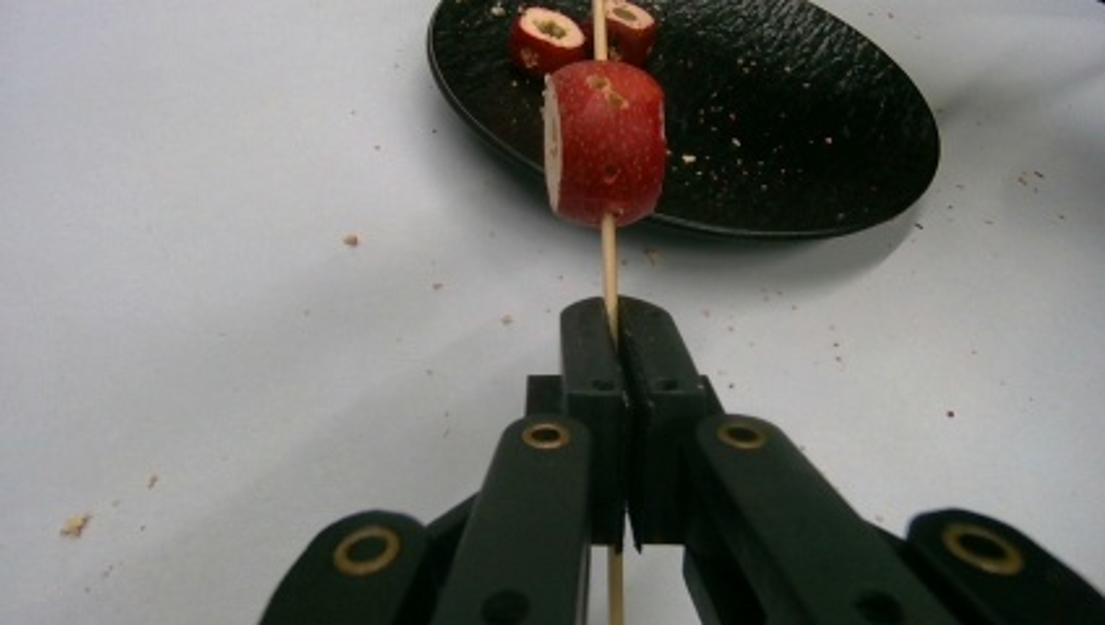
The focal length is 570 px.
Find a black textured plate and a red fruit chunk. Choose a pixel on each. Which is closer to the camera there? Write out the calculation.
Black textured plate: at (803, 136), depth ≈ 23.2 cm
Red fruit chunk: at (603, 97), depth ≈ 9.3 cm
Comparison: 9.3 < 23.2
Answer: red fruit chunk
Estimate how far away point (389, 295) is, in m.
0.167
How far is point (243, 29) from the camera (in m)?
0.244
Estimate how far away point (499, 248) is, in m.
0.185
